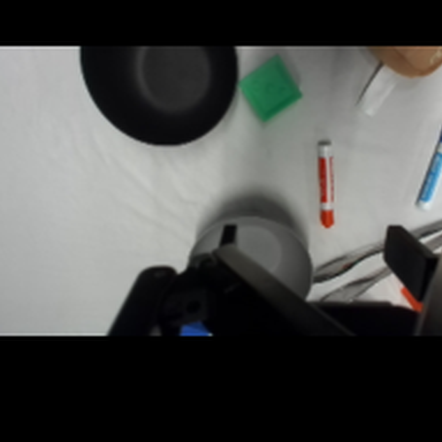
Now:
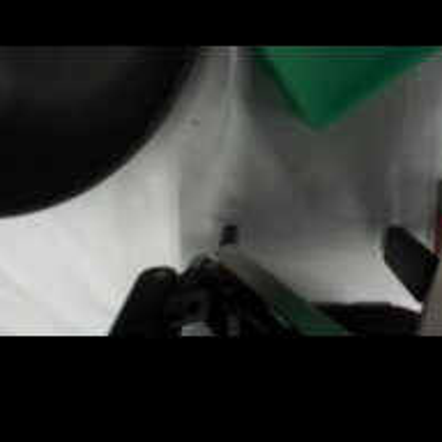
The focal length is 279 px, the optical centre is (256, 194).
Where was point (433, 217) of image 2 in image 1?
[314, 158]
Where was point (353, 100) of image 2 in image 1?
[271, 113]
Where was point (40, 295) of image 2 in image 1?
[153, 191]
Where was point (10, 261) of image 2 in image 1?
[143, 175]
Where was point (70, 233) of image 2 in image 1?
[170, 163]
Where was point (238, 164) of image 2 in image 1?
[239, 135]
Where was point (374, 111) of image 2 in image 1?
[288, 116]
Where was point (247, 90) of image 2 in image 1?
[243, 108]
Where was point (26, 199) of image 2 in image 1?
[178, 140]
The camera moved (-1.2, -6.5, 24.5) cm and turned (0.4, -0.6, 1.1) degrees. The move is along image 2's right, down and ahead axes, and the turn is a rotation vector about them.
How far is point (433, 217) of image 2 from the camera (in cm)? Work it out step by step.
Same point in image 1: (314, 158)
Lens distortion: small
Corrected for the turn = (314, 158) rotated by (-0.4, 0.6, -1.1) degrees = (316, 159)
Parallax in x = 316 - 433 = -117 px
Pixels from centre = 316 - 256 = 60 px
Depth = (focal length × move right - pixels from centre × move ahead) / parallax = (279 × (-1.2) - 60 × 24.5) / (-117) = (-334.8 - 1470) / (-117) = -1804.8 / (-117) = 15.4 cm
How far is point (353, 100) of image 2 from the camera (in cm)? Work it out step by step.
Same point in image 1: (271, 113)
Lens distortion: small
Corrected for the turn = (271, 113) rotated by (-0.4, 0.6, -1.1) degrees = (272, 115)
Parallax in x = 272 - 353 = -81 px
Pixels from centre = 272 - 256 = 16 px
Depth = (focal length × move right - pixels from centre × move ahead) / parallax = (279 × (-1.2) - 16 × 24.5) / (-81) = (-334.8 - 392) / (-81) = -726.8 / (-81) = 9.0 cm
